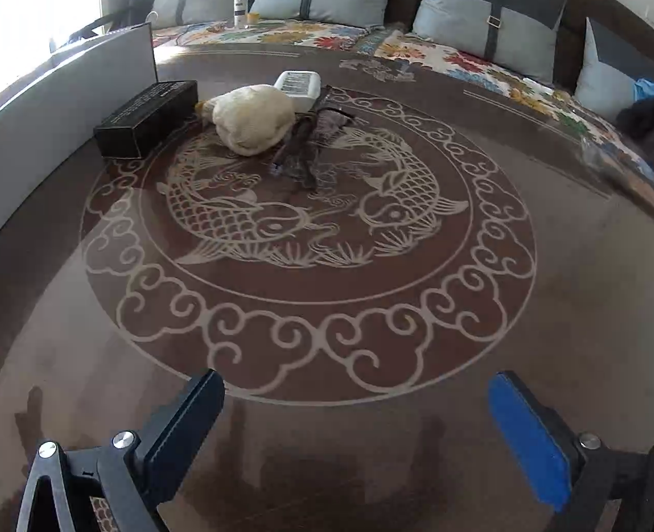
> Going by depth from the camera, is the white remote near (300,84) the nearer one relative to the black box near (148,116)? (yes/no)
no
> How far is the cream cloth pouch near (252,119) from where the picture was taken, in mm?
210 millimeters
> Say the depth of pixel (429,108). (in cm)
32.3 centimeters
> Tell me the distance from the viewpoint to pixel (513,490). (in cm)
10.2 centimeters
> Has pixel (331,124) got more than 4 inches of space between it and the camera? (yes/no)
yes
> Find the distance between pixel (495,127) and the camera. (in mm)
316 millimeters
